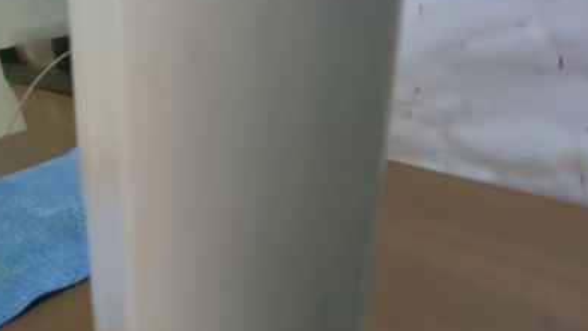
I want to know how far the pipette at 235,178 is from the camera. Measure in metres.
That's 0.049 metres.
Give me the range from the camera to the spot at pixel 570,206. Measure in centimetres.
It's about 43.7 centimetres away.
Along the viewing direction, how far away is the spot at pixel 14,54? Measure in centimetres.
The camera is 149.1 centimetres from the spot at pixel 14,54.
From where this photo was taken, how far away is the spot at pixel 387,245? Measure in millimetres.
I'd estimate 396 millimetres.
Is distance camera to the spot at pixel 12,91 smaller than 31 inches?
no
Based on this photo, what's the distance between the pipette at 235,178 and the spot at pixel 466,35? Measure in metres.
Approximately 0.454 metres.
